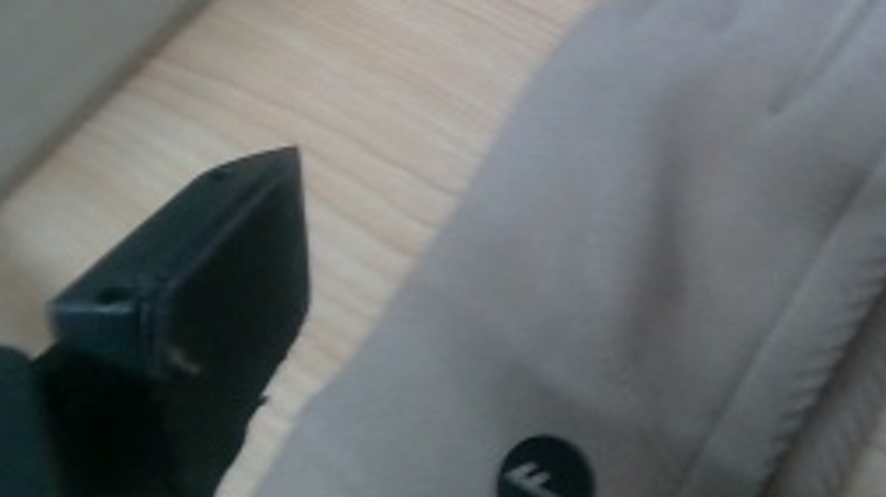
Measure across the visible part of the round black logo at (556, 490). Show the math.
True size ≈ 1.5 cm
Edges: (499, 490), (593, 490)
Size in the image = 593 − 499 = 94 px
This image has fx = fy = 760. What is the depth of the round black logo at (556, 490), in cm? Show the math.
Depth = focal length × true size ÷ size in the image = 760 × 1.5 ÷ 94 = 12.1 cm
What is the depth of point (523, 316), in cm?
13.3
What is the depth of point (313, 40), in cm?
23.9
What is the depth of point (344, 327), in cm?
17.9
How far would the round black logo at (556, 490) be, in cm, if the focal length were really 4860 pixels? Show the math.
Depth = focal length × true size ÷ size in the image = 4860 × 1.5 ÷ 94 = 77.6 cm
